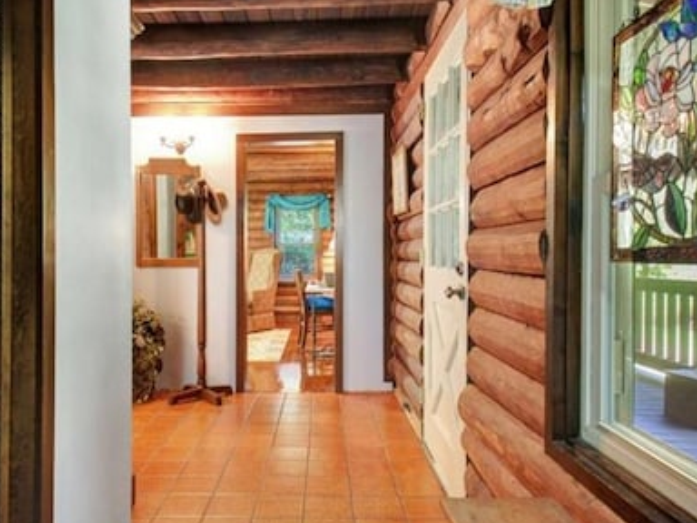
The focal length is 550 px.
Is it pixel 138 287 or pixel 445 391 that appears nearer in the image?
pixel 445 391

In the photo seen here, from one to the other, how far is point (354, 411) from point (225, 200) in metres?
1.98

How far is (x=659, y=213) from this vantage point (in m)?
1.17

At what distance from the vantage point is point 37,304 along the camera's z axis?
1.31 m

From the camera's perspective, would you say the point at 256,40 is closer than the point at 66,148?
No

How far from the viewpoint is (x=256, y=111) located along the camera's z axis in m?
4.43

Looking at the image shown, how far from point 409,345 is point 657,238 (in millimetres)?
2866

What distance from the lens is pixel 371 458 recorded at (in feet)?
9.98

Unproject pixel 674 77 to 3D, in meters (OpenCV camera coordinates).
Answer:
(0.60, -0.35, 1.12)

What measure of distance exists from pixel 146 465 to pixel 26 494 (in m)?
1.63

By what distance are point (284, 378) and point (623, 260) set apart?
13.2 ft

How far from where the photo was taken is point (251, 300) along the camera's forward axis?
7.94 m

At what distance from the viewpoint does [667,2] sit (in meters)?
1.16

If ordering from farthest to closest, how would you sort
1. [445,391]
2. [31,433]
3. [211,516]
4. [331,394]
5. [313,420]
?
[331,394]
[313,420]
[445,391]
[211,516]
[31,433]

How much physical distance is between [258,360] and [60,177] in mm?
4620

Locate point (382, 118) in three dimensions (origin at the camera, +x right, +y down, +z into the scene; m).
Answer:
(0.25, -1.17, 4.56)

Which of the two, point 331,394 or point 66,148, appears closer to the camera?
point 66,148

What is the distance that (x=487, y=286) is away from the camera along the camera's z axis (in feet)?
7.02

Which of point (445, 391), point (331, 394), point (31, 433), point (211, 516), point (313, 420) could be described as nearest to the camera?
point (31, 433)

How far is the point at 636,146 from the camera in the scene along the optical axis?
1.26 meters

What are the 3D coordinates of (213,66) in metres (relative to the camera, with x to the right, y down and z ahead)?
(-0.97, -1.39, 3.79)

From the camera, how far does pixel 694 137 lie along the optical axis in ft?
3.50

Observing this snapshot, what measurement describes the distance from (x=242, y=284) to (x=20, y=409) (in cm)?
320
